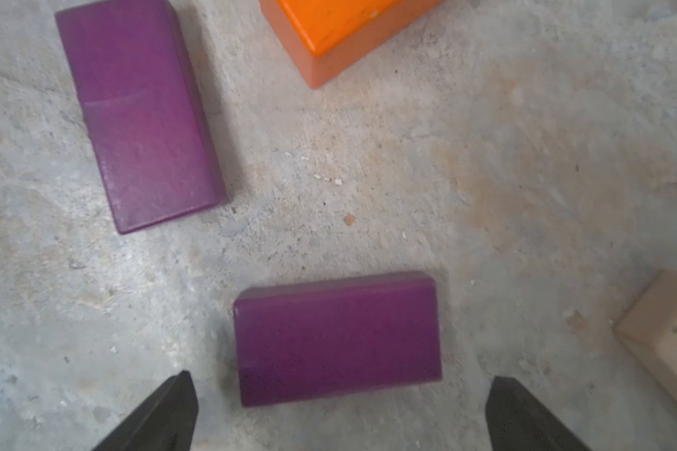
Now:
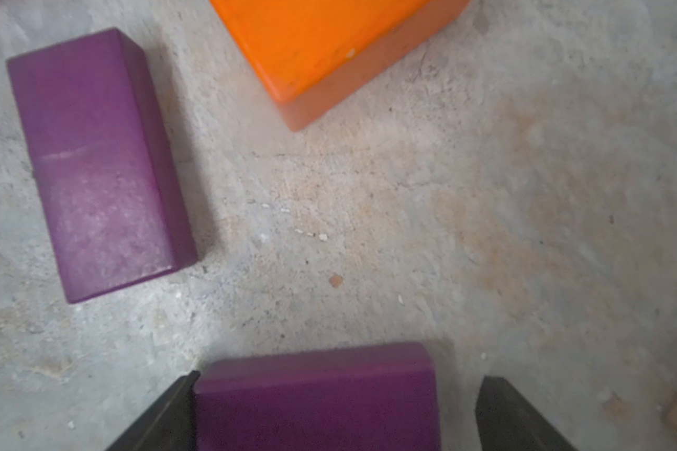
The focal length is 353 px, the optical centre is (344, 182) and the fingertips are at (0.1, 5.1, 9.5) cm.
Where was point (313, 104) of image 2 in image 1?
[335, 62]
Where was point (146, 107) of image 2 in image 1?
[183, 62]
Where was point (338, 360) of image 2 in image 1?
[355, 282]
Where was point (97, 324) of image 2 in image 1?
[135, 259]
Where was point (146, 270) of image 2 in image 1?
[190, 205]
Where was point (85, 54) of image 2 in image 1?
[129, 10]
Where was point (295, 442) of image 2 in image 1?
[320, 348]
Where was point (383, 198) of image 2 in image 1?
[390, 148]
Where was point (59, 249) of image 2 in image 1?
[109, 186]
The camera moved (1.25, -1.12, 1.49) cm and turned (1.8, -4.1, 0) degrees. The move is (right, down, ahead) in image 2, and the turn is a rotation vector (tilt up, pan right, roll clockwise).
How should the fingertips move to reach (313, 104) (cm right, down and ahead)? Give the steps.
In image 1: (335, 62)
Lens distortion: small
Without the rotation = (335, 62) rotated by (-1.8, 4.1, 0) degrees = (360, 74)
Shift in x = 360 - 313 = 47 px
Pixels from centre = 360 - 344 = 16 px
Depth = (focal length × move right - pixels from centre × move ahead) / shift = (353 × 1.25 - 16 × 1.49) / 47 = (441.25 - 23.84) / 47 = 417.41 / 47 = 8.9 cm
Right of the camera ≈ -0.8 cm
Down from the camera ≈ -1.8 cm
From the fingertips = (right, down, depth) - fingertips = (-0.8, -1.8, 8.9) - (0.1, 5.1, 9.5) = (-0.9, -6.9, -0.6) cm
Between the fingers? no
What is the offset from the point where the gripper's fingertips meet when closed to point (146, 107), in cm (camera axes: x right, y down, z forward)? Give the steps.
In image 1: (183, 62)
Lens distortion: small
Without the rotation = (183, 62) rotated by (-1.8, 4.1, 0) degrees = (214, 78)
Shift in x = 214 - 146 = 68 px
Pixels from centre = 214 - 344 = -130 px
Depth = (focal length × move right - pixels from centre × move ahead) / shift = (353 × 1.25 - (-130) × 1.49) / 68 = (441.25 - (-193.7)) / 68 = 634.95 / 68 = 9.3 cm
Right of the camera = (x - centre x) × depth / focal length = (146 - 344) × 9.3 / 353 = -5.2 cm
Down from the camera = (y - centre y) × depth / focal length = (107 - 182) × 9.3 / 353 = -2.0 cm
From the fingertips = (right, down, depth) - fingertips = (-5.2, -2.0, 9.3) - (0.1, 5.1, 9.5) = (-5.3, -7.1, -0.2) cm
Between the fingers? no
